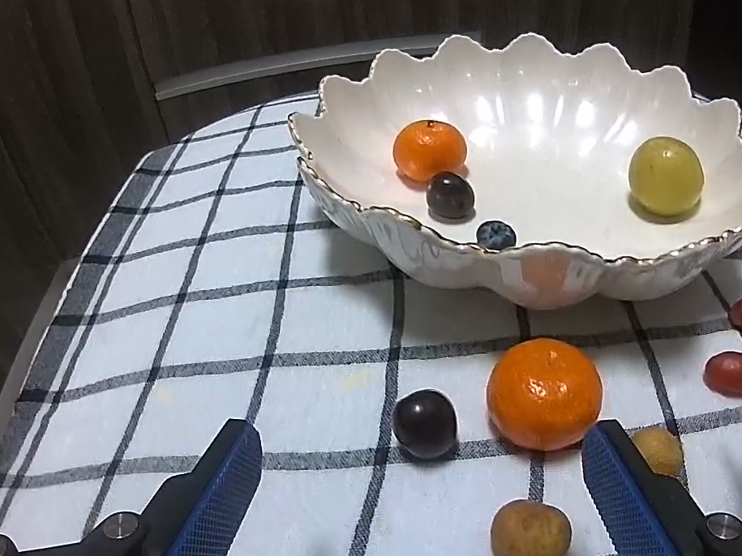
<question>If objects in the photo were listed from top to bottom, which of the dark plum or the large mandarin at pixel (543, 394) would come later?
(A) the large mandarin
(B) the dark plum</question>
<answer>A</answer>
<question>Considering only the small mandarin at pixel (430, 151) and the large mandarin at pixel (543, 394), is the small mandarin at pixel (430, 151) in the foreground or the background?
(A) the background
(B) the foreground</question>
<answer>A</answer>
<question>The arm sets a ruler down so it separates the yellow-green round fruit at pixel (665, 175) from the small mandarin at pixel (430, 151). Which side of the ruler is the small mandarin at pixel (430, 151) on in the image, right or left?
(A) right
(B) left</question>
<answer>B</answer>
<question>Is it wrong to say the dark plum isn't to the right of the yellow-green round fruit at pixel (665, 175)?
(A) yes
(B) no</question>
<answer>B</answer>
<question>The white scalloped bowl at pixel (533, 133) gets reached by a sideways scan starting at the image centre if the scan goes which way, right or left?
(A) left
(B) right</question>
<answer>B</answer>
<question>In a horizontally flipped, selfie-style version of this photo, is the large mandarin at pixel (543, 394) on the right or left?
(A) left
(B) right</question>
<answer>A</answer>
